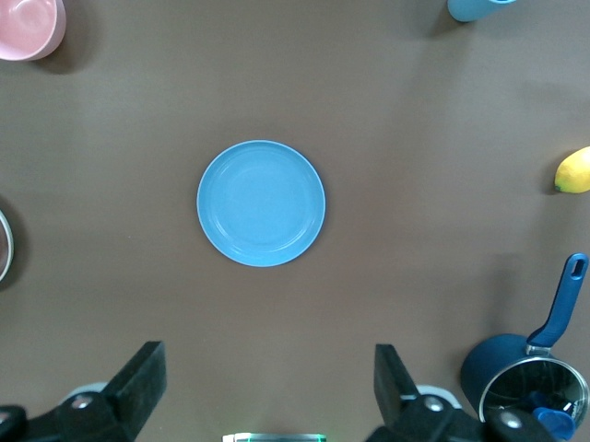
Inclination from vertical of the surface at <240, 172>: 85 deg
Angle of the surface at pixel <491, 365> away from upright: 6 deg
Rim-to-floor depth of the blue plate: 11 millimetres
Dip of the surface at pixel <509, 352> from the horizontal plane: 83 deg
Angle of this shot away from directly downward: 12 deg
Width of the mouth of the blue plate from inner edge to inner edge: 185 millimetres
